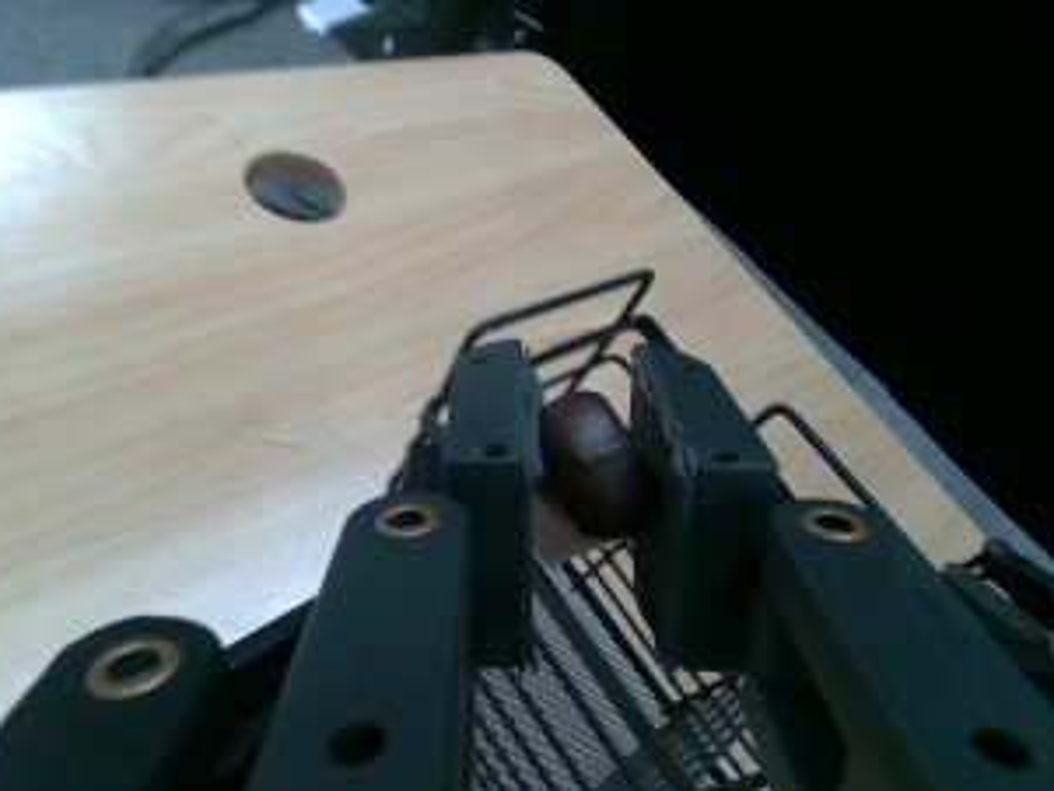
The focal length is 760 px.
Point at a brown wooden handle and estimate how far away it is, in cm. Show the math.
Position in the image: (593, 460)
Edges: (557, 401), (628, 530)
Size in pixels = sqrt((628 - 557)**2 + (530 - 401)**2) = 147 px
Actual size ~ 2.0 cm
Depth = focal length * actual size / size in pixels = 760 * 2.0 / 147 = 10.3 cm
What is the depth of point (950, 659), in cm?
5.8
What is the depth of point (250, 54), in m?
1.436
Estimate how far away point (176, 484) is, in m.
0.274
